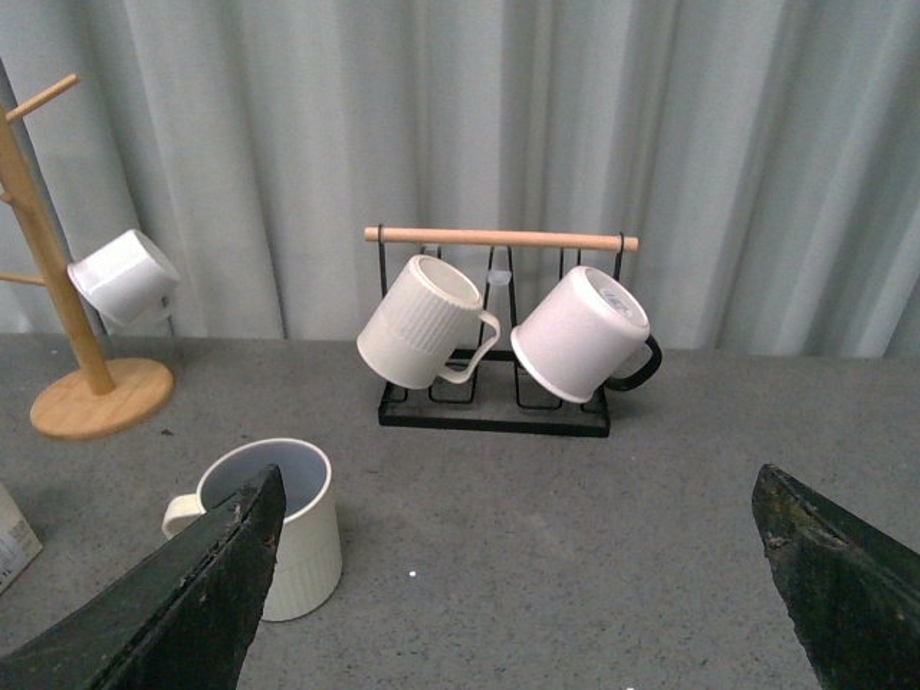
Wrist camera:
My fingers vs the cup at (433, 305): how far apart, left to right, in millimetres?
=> 32 millimetres to the left
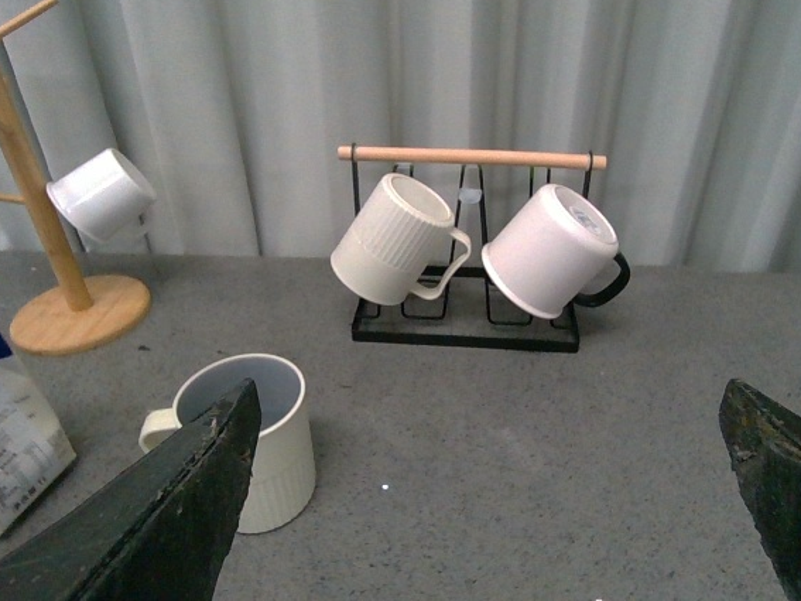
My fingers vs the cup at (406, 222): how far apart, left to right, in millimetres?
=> 32 millimetres to the left
